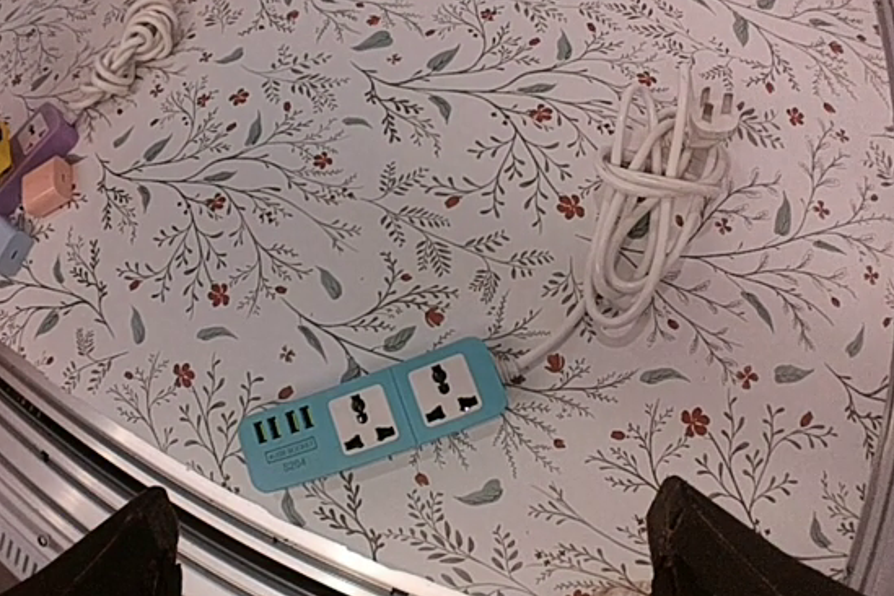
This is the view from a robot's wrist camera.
In the tool frame, the plug at column 714, row 109 is offset from the fingertips by 7.8 inches right, 1.2 inches up and 10.1 inches forward.
The left-right offset of the teal power strip at column 376, row 414 with respect to the end effector is 0.7 inches left.
The z-distance from the camera to the teal power strip at column 376, row 414 is 11.9 inches.
